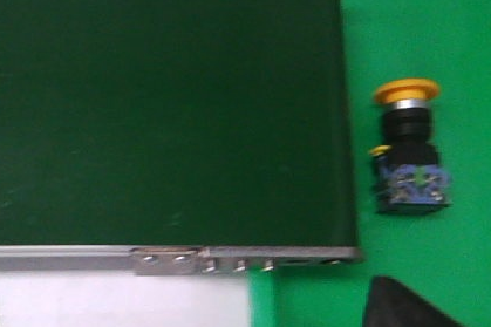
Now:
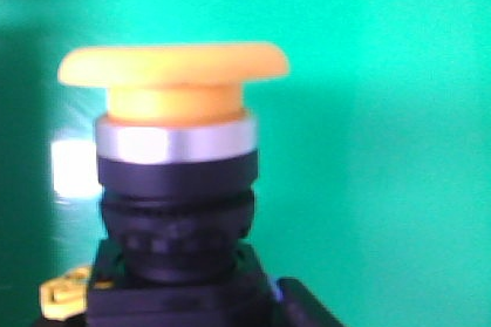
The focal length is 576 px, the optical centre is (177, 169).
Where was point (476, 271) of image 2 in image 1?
out of view
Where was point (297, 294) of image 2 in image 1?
on the gripper
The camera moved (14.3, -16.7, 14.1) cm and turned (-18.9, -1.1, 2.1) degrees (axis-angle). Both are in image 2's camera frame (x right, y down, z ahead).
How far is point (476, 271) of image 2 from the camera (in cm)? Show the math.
Same point in image 1: out of view, so can't triangulate
Depth ≈ 20.3 cm
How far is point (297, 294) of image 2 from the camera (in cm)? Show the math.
Same point in image 1: it moves with the camera, so can't triangulate
Depth ≈ 10.5 cm
